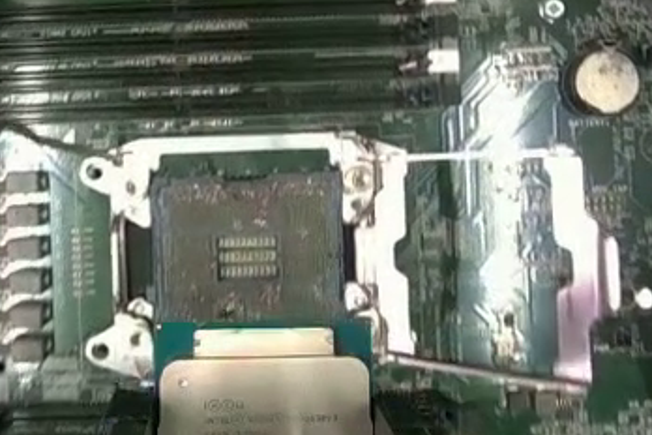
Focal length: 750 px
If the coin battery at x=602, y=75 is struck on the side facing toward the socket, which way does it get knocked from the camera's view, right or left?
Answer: right
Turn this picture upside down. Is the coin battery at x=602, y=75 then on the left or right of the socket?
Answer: left
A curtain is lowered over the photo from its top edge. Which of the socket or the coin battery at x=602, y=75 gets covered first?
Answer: the coin battery
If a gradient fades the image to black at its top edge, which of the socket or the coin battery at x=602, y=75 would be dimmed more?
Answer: the coin battery
